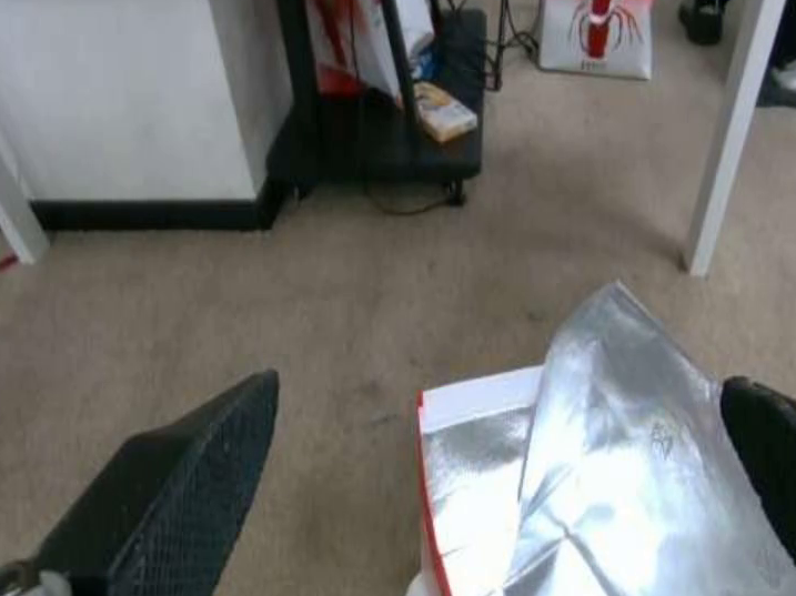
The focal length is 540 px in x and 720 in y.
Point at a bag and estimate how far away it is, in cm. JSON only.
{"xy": [595, 6], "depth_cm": 128.1}
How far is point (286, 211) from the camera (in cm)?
105.0
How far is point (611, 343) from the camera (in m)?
0.438
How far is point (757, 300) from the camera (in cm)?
88.0
